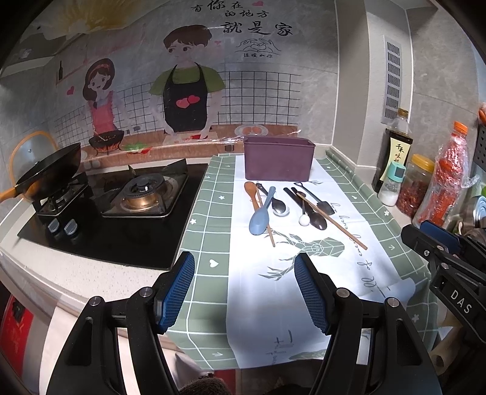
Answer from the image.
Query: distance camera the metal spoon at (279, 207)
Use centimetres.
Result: 39.8 cm.
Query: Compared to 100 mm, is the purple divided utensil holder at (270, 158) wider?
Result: Yes.
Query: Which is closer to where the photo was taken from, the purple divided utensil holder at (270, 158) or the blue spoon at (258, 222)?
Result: The blue spoon.
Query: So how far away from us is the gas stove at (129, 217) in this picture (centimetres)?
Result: 36.6 cm.
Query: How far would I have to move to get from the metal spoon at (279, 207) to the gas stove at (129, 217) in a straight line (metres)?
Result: 0.338 m.
